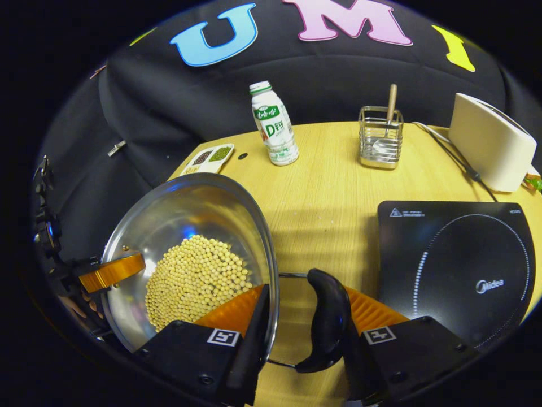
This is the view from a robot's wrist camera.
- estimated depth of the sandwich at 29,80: sandwich not visible
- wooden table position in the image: 327,187
